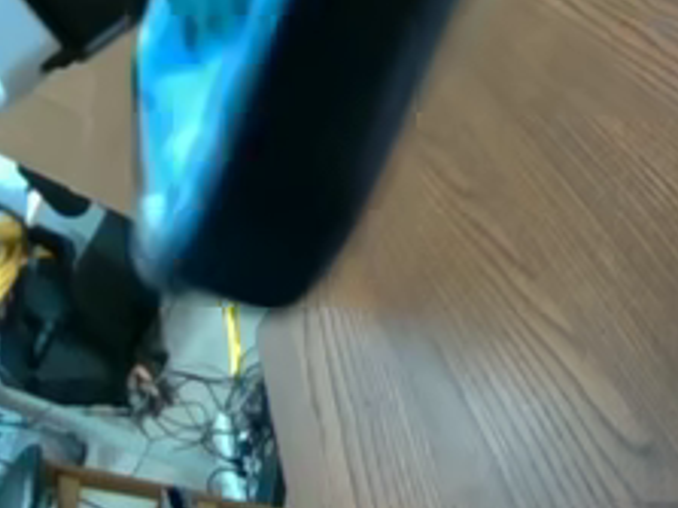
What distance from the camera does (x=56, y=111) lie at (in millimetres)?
816

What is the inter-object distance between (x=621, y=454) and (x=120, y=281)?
10.652ft

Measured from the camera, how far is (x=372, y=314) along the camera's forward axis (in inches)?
29.85

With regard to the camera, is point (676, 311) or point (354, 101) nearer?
point (354, 101)

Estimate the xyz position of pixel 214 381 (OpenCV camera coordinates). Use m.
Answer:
(-0.422, 0.424, 3.250)

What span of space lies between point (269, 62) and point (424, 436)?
603 mm

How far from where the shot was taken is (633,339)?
0.51m

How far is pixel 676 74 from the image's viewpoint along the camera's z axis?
568 mm

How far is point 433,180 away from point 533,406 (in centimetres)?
25.0

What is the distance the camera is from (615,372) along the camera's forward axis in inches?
19.99

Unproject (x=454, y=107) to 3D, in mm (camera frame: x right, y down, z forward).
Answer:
(86, -112, 779)

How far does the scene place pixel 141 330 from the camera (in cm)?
361.5

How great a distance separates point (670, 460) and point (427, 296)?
265 millimetres

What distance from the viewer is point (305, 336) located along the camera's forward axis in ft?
2.75

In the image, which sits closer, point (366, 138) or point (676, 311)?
point (366, 138)

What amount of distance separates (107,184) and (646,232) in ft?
1.59

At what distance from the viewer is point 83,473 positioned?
2.22 m

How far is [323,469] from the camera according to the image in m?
0.72

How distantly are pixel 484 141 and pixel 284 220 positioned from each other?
0.69 metres

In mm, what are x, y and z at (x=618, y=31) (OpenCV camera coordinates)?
(168, -136, 632)
